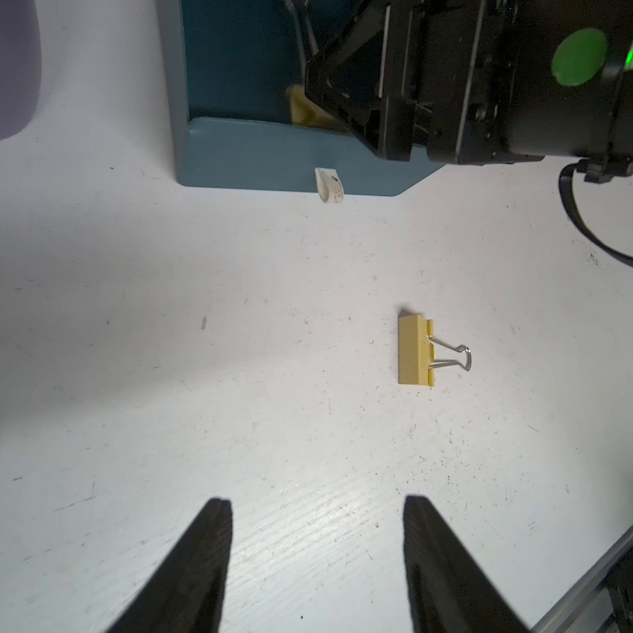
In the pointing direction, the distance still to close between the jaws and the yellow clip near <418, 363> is 160 mm.
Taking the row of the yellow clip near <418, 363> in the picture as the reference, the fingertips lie below it.
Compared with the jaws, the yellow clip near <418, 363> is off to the right.
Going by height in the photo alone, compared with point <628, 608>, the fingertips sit higher.
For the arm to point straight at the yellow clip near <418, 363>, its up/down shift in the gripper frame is 67 mm down.
